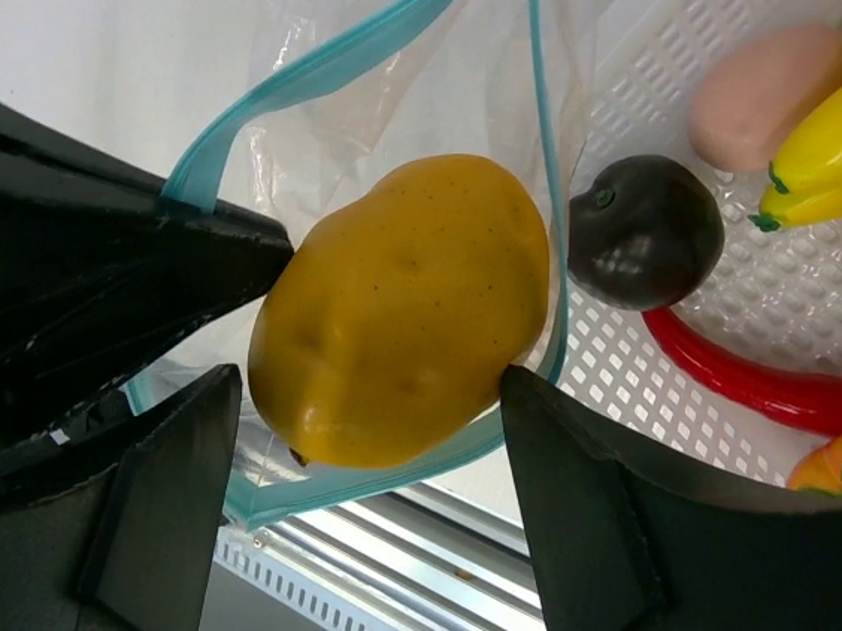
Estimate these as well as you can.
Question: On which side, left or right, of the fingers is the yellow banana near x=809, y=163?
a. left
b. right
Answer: b. right

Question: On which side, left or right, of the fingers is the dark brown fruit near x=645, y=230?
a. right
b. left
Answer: a. right

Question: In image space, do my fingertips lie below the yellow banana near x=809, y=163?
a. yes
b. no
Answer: a. yes

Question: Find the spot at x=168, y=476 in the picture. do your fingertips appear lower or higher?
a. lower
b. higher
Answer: b. higher

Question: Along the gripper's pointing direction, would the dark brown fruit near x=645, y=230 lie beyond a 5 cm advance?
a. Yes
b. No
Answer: a. Yes

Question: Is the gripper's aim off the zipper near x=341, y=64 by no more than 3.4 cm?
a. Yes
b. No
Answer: b. No

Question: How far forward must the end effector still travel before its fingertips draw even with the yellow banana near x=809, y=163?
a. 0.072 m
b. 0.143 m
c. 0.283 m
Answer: a. 0.072 m

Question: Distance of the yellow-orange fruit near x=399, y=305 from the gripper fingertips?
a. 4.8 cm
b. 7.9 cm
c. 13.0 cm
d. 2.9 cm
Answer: d. 2.9 cm

